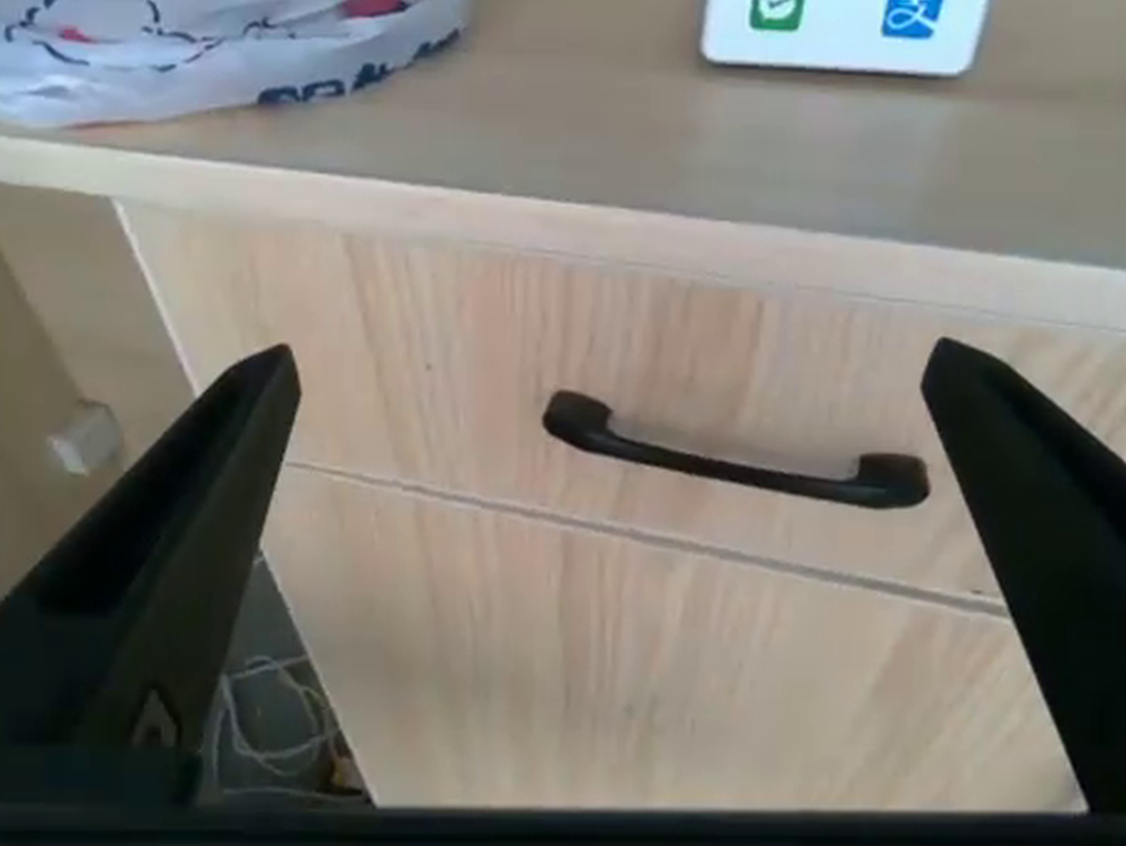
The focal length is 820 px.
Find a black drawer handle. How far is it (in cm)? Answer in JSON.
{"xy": [732, 462], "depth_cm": 30.1}
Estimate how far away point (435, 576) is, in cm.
41.1
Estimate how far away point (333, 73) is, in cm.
28.5
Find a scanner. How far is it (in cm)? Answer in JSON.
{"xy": [854, 6], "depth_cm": 28.3}
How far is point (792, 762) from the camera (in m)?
0.458
